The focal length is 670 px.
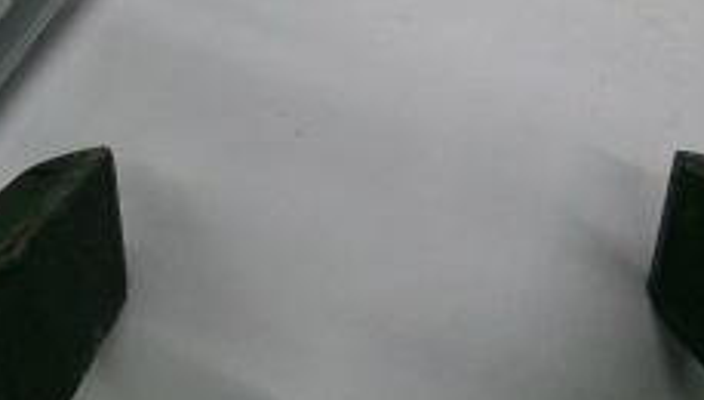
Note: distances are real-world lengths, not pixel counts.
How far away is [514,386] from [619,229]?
3.1 centimetres

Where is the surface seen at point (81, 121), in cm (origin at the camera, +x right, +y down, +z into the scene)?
(-4.7, -1.4, 11.3)

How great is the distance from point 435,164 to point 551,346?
0.111 feet

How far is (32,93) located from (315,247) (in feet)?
0.189

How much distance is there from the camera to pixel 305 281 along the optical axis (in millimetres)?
104

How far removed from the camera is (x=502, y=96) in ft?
0.390

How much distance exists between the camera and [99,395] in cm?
9.6

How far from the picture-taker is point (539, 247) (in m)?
0.108

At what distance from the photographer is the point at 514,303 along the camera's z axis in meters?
0.104

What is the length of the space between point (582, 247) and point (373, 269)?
34 millimetres

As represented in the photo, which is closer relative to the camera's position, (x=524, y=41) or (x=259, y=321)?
(x=259, y=321)

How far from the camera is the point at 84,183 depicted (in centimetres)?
8.0

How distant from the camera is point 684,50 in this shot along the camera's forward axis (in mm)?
125

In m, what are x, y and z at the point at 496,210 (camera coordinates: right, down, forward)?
(0.023, 0.002, 0.110)

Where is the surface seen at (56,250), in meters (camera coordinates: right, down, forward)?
(-0.033, 0.006, 0.073)

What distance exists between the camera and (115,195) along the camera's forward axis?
8.7cm

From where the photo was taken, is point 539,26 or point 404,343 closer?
point 404,343

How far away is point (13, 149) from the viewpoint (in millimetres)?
111
